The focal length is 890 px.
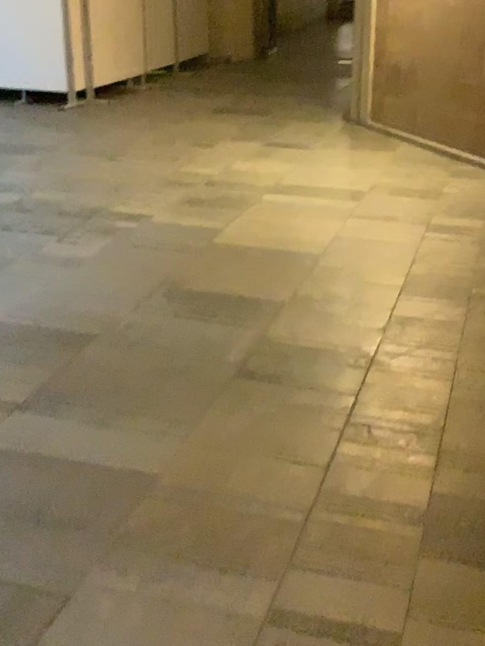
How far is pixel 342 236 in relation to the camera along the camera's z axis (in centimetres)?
458

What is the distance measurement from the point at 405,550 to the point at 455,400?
2.77 feet

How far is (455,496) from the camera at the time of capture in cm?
249

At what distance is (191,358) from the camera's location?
3.29 meters

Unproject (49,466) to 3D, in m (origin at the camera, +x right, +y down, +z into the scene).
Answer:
(-0.55, 0.41, 2.63)

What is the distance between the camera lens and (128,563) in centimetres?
224

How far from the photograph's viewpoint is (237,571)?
2207mm

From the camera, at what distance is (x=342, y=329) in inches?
139

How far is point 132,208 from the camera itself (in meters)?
4.97

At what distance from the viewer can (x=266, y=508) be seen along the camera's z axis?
8.01 feet

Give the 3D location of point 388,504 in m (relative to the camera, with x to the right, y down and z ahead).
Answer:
(0.40, 0.49, 2.45)

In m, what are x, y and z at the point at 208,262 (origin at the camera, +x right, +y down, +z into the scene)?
(-0.16, -0.29, 4.22)

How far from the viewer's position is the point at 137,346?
11.1 ft
